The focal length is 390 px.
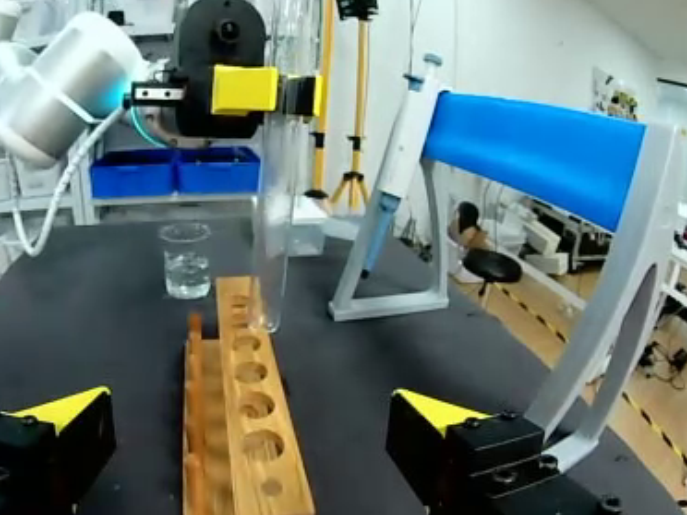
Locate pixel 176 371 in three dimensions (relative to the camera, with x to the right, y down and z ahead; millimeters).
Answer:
(-156, 111, 337)

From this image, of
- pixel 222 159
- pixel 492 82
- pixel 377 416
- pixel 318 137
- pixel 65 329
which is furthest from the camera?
pixel 492 82

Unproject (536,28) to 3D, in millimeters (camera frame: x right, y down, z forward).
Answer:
(1870, -1987, 2764)

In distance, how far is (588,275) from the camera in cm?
288.9

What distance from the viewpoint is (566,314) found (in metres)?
2.223

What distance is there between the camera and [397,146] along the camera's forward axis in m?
0.357

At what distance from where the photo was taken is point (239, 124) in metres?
0.254

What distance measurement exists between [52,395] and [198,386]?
5.96 inches

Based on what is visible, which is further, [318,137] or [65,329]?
[318,137]

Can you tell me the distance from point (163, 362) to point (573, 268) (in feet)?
10.600

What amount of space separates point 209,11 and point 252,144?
7.223 ft

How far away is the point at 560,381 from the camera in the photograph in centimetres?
19.3

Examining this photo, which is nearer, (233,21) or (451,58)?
(233,21)

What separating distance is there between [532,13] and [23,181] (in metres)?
4.036

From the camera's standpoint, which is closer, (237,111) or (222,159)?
(237,111)

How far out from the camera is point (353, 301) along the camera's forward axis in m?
0.479

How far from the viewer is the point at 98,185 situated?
155.8 centimetres

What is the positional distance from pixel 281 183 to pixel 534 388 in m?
0.347

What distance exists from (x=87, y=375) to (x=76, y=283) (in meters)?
0.218

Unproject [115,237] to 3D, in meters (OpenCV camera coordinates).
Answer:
(-0.411, -0.038, 0.622)

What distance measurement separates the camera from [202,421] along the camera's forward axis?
0.861 feet

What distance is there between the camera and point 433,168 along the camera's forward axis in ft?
1.416

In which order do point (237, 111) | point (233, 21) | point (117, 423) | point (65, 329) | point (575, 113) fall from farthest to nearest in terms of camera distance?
point (65, 329)
point (117, 423)
point (233, 21)
point (575, 113)
point (237, 111)
